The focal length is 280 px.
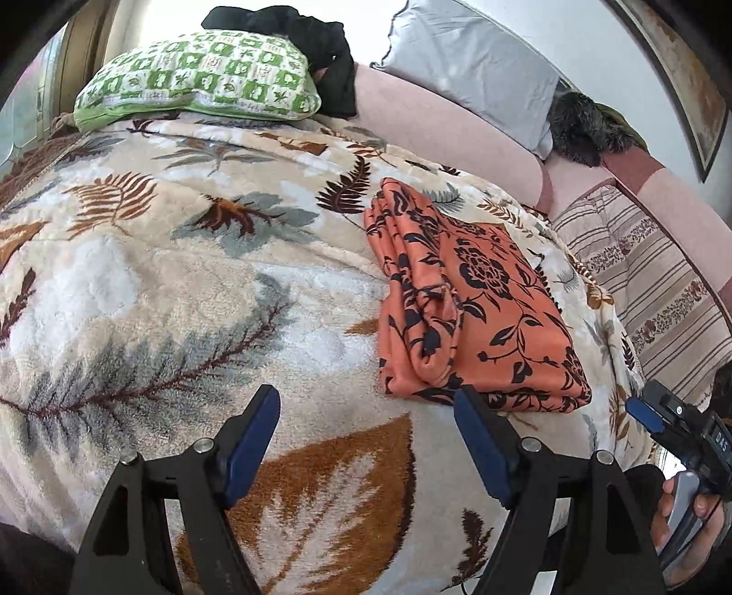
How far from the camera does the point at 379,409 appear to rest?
174 mm

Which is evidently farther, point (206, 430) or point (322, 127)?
point (322, 127)

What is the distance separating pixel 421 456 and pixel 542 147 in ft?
3.445

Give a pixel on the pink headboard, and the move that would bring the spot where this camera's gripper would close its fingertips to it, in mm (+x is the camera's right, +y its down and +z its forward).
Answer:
[439, 132], offset (183, -482, 437)

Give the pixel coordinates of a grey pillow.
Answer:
(471, 68)

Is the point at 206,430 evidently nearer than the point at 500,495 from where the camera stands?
No

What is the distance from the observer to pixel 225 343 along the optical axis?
0.524ft

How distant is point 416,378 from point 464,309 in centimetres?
7.9

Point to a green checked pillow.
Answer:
(196, 82)

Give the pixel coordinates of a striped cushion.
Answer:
[649,274]

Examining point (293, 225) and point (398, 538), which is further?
point (293, 225)

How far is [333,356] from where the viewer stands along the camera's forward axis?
0.614 ft

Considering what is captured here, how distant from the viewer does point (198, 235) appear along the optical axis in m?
0.205

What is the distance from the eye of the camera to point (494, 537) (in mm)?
142

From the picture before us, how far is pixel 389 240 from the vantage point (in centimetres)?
25.6

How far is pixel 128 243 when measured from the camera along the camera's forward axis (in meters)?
0.154

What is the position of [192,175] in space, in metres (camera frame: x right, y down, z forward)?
(-0.204, -0.166, 0.257)

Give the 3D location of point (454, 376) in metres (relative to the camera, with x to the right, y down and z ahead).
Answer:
(0.057, 0.039, 0.171)

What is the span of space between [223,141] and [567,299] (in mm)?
681

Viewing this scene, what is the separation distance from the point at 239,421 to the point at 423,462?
12.7 cm

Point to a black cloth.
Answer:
(315, 50)

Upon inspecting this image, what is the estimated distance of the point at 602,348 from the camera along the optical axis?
0.394 m

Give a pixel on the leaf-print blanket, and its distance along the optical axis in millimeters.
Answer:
[183,297], 163 millimeters
